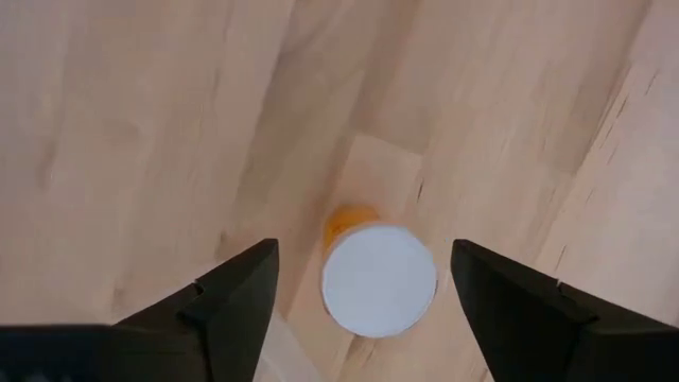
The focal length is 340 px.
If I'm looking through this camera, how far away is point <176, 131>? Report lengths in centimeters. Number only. 17.9
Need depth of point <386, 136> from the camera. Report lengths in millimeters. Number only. 189
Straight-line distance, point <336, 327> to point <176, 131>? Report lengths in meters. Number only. 0.142
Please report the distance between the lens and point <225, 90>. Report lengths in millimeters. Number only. 178
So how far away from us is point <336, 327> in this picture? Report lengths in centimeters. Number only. 20.4
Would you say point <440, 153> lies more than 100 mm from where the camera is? Yes
